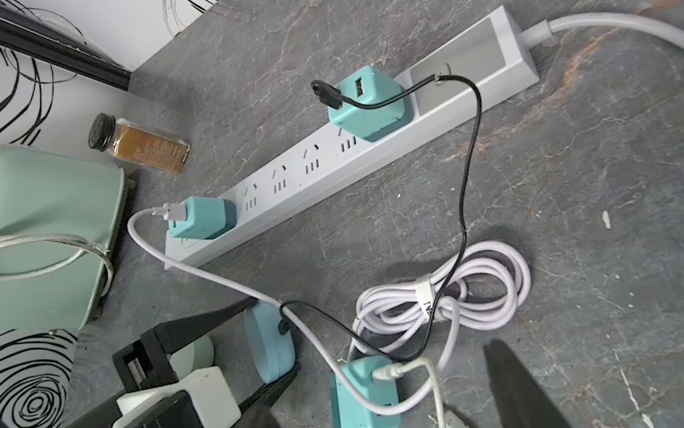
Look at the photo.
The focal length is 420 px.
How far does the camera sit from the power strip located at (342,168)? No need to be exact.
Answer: 35 cm
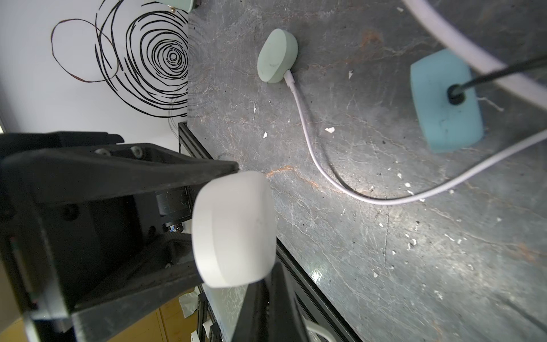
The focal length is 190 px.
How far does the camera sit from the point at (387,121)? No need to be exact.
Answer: 19 cm
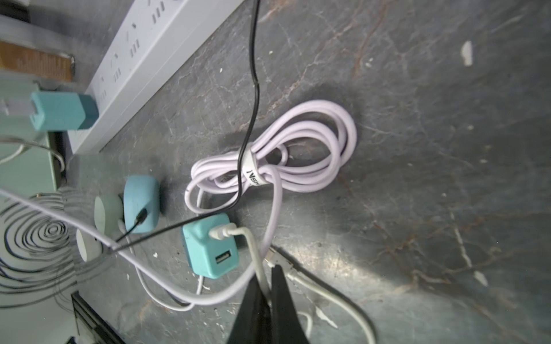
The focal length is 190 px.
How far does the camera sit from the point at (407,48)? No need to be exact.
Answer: 11 cm
